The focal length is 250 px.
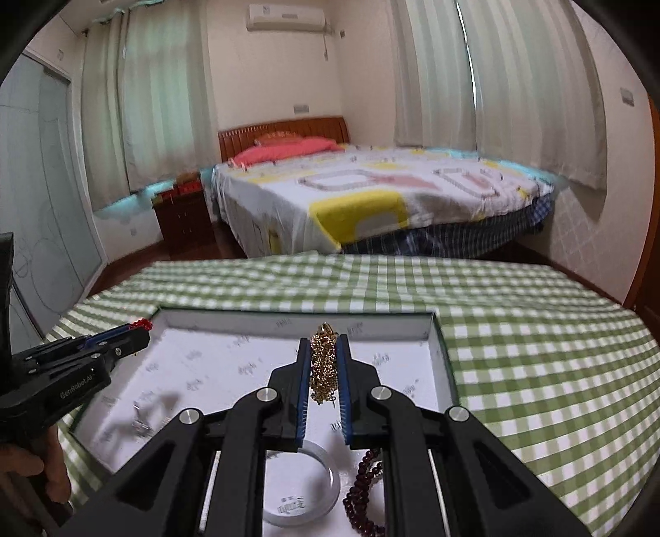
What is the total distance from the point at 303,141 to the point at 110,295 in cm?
199.8

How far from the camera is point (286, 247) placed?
0.58 meters

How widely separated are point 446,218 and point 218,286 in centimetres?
55.8

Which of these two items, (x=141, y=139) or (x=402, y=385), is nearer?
(x=402, y=385)

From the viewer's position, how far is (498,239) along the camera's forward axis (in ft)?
2.59

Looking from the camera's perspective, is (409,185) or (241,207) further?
(241,207)

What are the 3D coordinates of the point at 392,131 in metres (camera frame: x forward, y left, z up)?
(1.881, -0.626, 1.338)

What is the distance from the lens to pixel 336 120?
2.37m

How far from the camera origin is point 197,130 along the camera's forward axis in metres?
1.75

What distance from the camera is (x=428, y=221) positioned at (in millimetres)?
553

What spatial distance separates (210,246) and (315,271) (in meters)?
1.83

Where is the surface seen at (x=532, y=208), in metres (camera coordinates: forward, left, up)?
(0.846, -0.999, 0.356)

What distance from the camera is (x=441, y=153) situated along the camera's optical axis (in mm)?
1425

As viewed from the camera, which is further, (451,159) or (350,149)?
(350,149)

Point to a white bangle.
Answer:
(301, 488)

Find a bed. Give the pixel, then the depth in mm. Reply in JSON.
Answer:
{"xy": [371, 198], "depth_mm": 482}

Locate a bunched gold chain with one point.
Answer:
(323, 366)

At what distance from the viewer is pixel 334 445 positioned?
6.24 inches

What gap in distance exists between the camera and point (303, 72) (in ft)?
6.53

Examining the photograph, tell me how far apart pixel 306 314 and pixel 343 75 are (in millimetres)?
2924
